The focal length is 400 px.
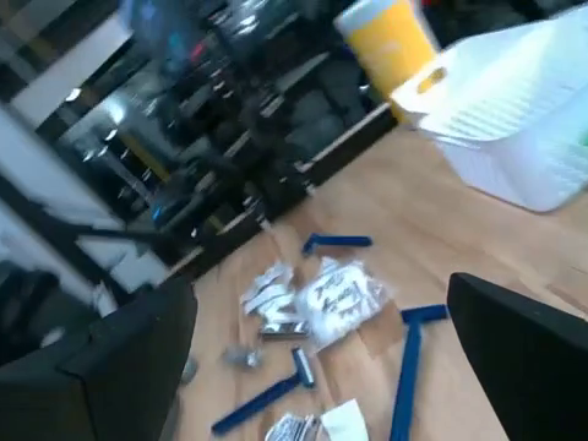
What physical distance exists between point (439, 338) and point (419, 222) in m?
0.167

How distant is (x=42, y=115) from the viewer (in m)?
2.387

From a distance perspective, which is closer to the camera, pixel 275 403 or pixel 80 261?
pixel 275 403

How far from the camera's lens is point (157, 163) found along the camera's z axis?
257.5 cm

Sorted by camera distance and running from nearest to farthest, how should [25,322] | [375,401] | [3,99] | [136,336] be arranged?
[136,336] → [375,401] → [25,322] → [3,99]

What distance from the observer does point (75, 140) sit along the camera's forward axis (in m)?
2.442

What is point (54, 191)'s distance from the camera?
241.0 cm

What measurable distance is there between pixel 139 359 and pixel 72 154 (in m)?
2.777

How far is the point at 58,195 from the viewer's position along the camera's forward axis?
7.940 ft

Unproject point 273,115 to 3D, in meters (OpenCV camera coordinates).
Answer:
(-0.029, -0.151, 0.574)

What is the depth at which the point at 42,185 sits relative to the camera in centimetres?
238.1

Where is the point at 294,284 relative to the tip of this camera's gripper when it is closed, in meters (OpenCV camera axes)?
(-0.009, 0.063, 0.396)

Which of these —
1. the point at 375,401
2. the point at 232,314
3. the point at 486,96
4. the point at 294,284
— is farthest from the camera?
the point at 232,314

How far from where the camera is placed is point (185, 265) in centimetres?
79.9

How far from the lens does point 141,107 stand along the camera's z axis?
8.132 feet

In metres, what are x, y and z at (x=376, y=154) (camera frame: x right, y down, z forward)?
(0.142, -0.112, 0.682)

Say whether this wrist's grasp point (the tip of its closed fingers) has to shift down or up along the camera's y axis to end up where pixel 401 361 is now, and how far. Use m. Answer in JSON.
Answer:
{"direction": "down", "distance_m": 0.090}

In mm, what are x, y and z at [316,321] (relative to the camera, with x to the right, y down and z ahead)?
(21, 95, 374)

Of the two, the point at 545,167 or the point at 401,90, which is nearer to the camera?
the point at 545,167

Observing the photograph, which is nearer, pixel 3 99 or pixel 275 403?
pixel 275 403

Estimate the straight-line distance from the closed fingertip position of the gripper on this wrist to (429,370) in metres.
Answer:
0.213

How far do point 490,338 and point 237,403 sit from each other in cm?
35.2

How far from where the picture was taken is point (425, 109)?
587 mm

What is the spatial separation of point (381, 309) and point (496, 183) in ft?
0.507

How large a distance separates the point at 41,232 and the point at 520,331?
747mm

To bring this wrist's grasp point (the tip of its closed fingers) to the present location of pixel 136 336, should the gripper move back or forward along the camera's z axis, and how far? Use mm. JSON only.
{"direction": "back", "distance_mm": 37}

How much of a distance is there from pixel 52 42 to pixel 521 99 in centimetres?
267.7
